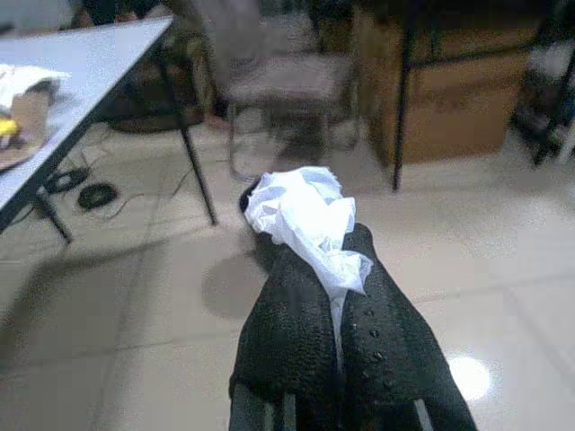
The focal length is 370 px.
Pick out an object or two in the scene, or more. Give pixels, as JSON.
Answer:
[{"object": "crumpled white tissue", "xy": [305, 216]}]

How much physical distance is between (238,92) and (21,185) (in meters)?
0.991

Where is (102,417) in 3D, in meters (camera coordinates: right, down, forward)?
(-0.451, 0.489, 0.872)

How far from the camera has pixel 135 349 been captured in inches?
39.03

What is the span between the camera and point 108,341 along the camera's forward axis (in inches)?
40.07

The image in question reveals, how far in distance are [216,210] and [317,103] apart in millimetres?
558

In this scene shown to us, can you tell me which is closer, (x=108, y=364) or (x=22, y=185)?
(x=22, y=185)

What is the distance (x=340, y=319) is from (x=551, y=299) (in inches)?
44.95

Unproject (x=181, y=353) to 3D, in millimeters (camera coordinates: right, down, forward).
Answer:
(-286, 369, 966)

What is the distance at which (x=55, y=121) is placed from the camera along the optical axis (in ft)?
1.627

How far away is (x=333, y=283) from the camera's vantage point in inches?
2.68

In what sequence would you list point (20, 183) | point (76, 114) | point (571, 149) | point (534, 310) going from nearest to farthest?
1. point (20, 183)
2. point (76, 114)
3. point (534, 310)
4. point (571, 149)

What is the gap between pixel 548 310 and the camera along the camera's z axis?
0.934m

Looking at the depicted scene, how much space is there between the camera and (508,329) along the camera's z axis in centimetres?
91.1

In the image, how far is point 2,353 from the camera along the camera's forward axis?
3.382 ft

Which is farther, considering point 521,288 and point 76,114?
point 521,288

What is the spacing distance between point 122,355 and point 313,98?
0.951 meters

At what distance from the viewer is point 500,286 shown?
1.001 m
